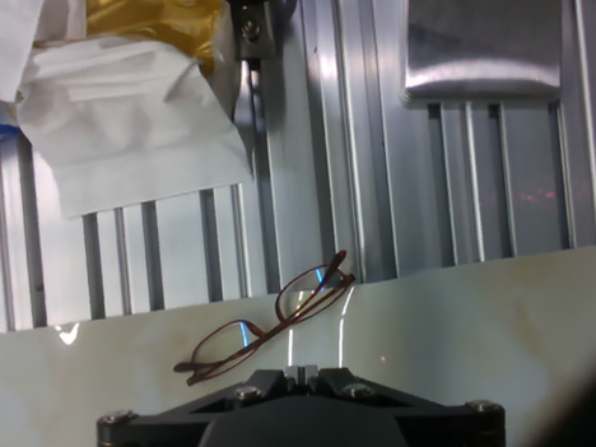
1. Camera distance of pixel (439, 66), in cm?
About 36.8 cm.
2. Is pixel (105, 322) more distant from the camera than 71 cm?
Nope.
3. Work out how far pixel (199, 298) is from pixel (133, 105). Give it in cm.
About 13.4 cm.
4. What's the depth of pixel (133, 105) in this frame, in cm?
About 34.9 cm.
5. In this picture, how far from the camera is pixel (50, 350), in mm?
About 394 mm.
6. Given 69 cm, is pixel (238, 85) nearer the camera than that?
Yep.
